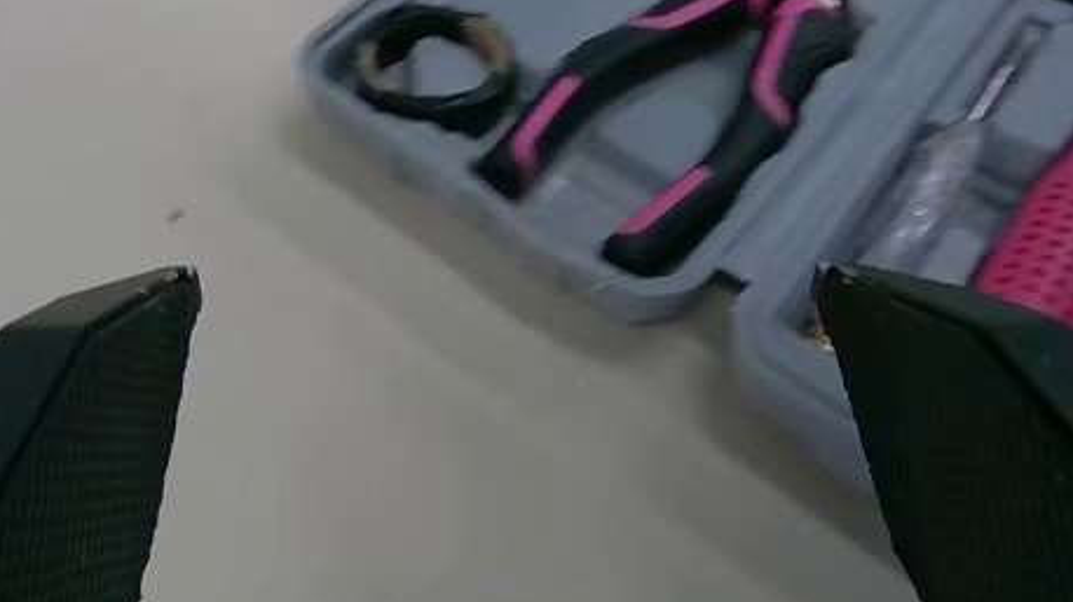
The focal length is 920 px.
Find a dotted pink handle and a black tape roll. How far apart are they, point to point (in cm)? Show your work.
Dotted pink handle: at (1057, 258), depth ≈ 19.2 cm
Black tape roll: at (469, 111), depth ≈ 22.9 cm
Difference across the image ≈ 12.8 cm
Depth difference = 22.9 − 19.2 = 3.7 cm
Distance = √(difference across the image² + depth difference²) = √(12.8² + 3.7²) = 13.3 cm
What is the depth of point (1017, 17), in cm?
24.3
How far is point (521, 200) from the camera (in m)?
0.219
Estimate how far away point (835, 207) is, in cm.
20.3
